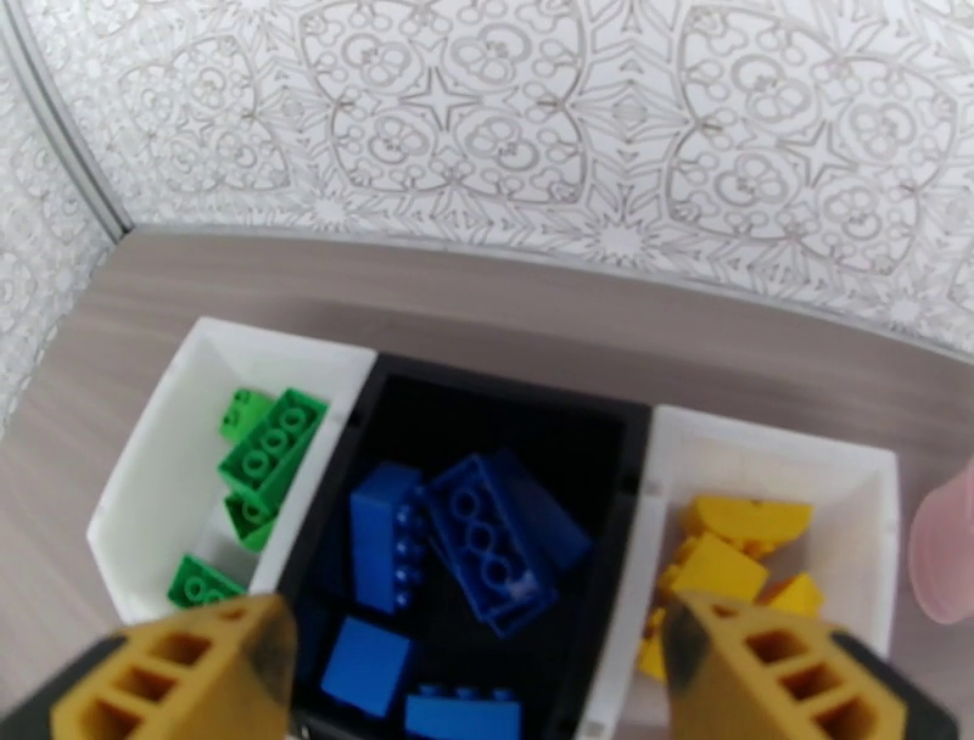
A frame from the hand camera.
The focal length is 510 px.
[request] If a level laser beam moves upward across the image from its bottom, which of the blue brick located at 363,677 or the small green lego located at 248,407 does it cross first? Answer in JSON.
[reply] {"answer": "the blue brick"}
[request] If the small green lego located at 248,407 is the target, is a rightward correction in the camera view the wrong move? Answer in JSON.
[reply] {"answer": "yes"}
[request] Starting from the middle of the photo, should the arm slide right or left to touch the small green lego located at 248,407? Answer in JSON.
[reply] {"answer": "left"}
